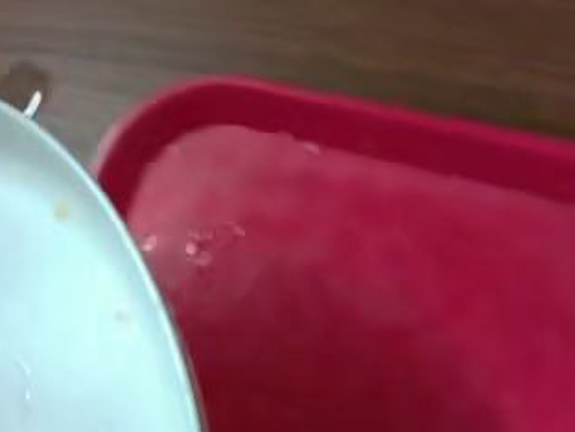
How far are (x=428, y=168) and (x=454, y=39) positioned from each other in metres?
0.052

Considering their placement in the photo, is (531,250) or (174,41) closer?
(531,250)

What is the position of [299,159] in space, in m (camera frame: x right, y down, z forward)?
(0.004, -0.020, 0.224)

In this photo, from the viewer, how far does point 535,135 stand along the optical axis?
0.202m

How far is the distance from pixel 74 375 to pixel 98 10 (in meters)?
0.202

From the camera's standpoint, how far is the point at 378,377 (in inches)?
7.87

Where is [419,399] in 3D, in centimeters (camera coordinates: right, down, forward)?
(4.2, 5.9, 19.6)

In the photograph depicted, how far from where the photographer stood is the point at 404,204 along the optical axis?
21.4 cm

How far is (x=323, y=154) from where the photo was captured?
0.223m

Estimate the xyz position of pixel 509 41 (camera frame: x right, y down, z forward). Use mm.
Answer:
(77, -61, 227)

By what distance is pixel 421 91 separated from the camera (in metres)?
0.228

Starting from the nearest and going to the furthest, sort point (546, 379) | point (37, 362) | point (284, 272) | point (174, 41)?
point (37, 362), point (546, 379), point (284, 272), point (174, 41)

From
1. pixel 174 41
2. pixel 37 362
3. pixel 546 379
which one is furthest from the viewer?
pixel 174 41

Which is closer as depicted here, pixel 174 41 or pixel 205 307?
pixel 205 307

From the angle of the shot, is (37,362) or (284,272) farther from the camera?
(284,272)

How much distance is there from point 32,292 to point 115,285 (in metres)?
0.022

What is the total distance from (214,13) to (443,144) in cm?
11.1

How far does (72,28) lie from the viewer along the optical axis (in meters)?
0.265

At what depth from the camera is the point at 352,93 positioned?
0.764ft

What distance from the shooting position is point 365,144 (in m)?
0.218

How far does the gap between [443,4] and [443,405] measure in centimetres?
14.4

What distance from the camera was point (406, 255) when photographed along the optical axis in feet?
0.686

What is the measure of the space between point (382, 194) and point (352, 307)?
41mm
